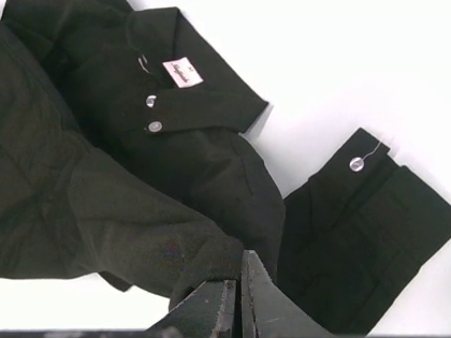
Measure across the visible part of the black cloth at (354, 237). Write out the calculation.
True span ≈ 11.3 cm
Edges: (301, 187), (405, 285)
Apparent span = sqrt((405 - 301)^2 + (285 - 187)^2) = 143 px
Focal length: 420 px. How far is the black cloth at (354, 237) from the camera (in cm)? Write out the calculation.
Distance from the camera = focal length * true span / apparent span = 420 * 11.3 / 143 = 33.2 cm
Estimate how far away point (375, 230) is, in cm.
32.6
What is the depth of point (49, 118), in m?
0.346
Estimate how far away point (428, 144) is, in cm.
35.3
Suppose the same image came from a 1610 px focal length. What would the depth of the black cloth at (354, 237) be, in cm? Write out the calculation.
Distance from the camera = focal length * true span / apparent span = 1610 * 11.3 / 143 = 127.2 cm
